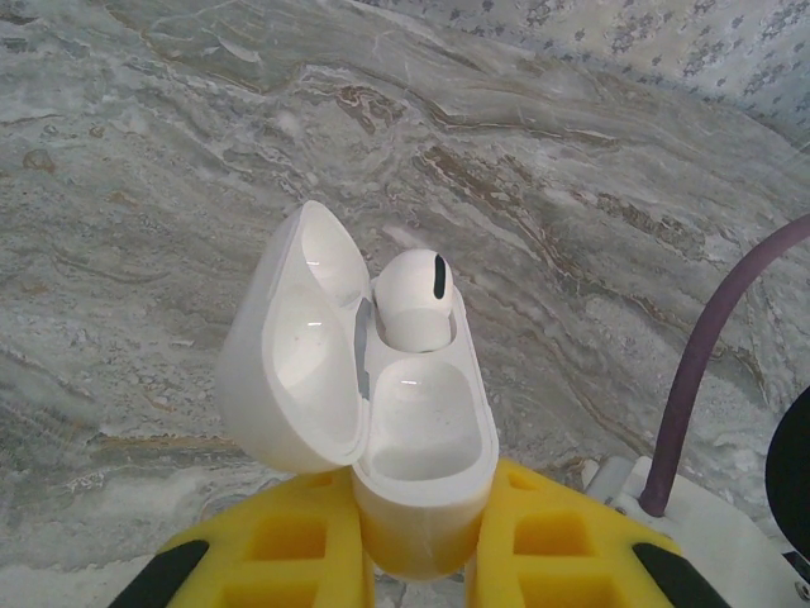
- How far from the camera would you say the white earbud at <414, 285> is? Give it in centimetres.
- Along the camera's viewing axis, the white earbud at <414, 285> is 9.1 centimetres out.
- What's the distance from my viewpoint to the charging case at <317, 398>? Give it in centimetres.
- From where the picture was taken, the charging case at <317, 398> is about 6.7 centimetres away.
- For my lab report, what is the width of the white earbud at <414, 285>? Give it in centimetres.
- Side to side, the width of the white earbud at <414, 285> is about 1.4 centimetres.
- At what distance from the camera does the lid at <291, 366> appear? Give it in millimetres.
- The estimated depth of the lid at <291, 366> from the camera is 67 millimetres.
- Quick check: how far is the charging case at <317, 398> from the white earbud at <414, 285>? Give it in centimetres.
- The distance of the charging case at <317, 398> from the white earbud at <414, 285> is about 3.1 centimetres.
